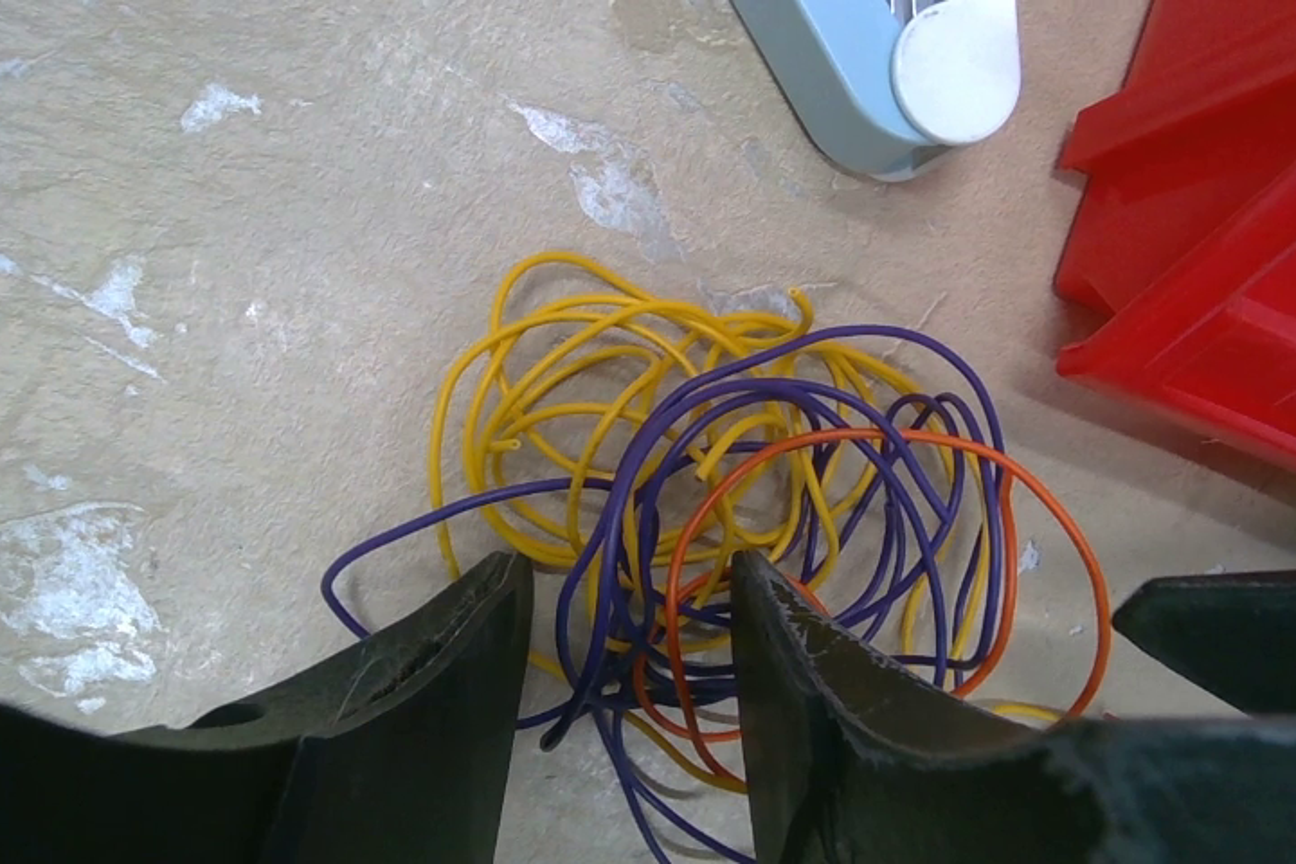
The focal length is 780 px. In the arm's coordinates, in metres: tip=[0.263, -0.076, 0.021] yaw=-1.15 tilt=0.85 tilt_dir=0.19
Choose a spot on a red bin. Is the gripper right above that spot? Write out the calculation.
Red bin: at (1242, 251)
Spot straight below the gripper: (628, 570)
Offset right in the image ≈ 0.092 m
Offset up in the image ≈ 0.056 m
Image right, in the arm's axes = (cos(yaw), sin(yaw)) = (cos(-1.15), sin(-1.15)) = (0.408, -0.913)
Image up, in the arm's axes = (-sin(yaw), cos(yaw)) = (0.913, 0.408)
Move = offset right · image right + offset up · image up = 0.092 · (0.408, -0.913) + 0.056 · (0.913, 0.408) = (0.089, -0.061) m
Goal = tip + move = (0.263, -0.076) + (0.089, -0.061) = (0.352, -0.137) m
Distance to move = √(0.089² + (-0.061)²) = 0.108 m
Lined up (within 0.02 m)? 0.108 ≥ 0.02, so no
